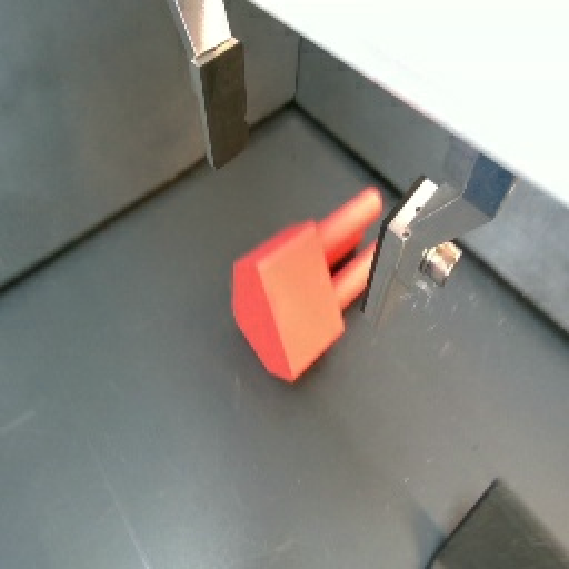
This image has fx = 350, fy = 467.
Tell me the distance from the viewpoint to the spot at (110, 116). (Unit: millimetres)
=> Approx. 240 millimetres
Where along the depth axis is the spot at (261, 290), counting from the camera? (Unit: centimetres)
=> Approx. 17.6 centimetres
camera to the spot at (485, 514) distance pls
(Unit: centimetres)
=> Approx. 15.1 centimetres
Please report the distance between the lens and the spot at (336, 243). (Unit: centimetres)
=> Approx. 20.6 centimetres
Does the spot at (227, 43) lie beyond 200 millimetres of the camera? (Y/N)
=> N
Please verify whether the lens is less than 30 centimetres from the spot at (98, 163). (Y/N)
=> Y
